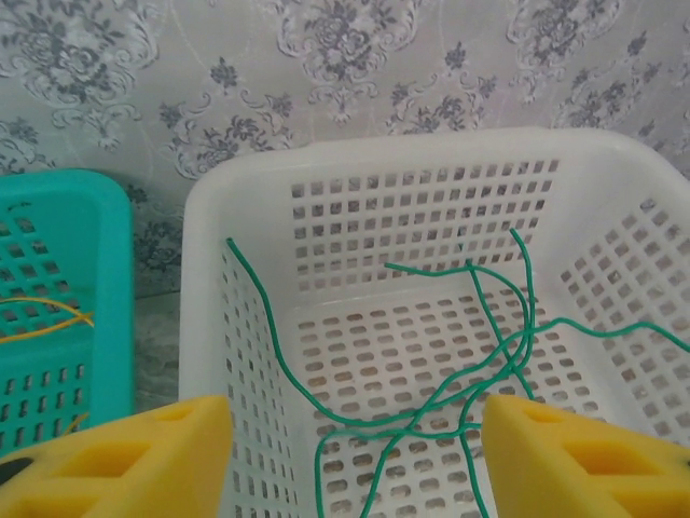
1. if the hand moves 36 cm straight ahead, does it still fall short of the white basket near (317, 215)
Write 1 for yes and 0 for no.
0
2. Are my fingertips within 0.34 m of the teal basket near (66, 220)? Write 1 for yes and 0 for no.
1
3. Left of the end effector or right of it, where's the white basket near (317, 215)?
Left, I think.
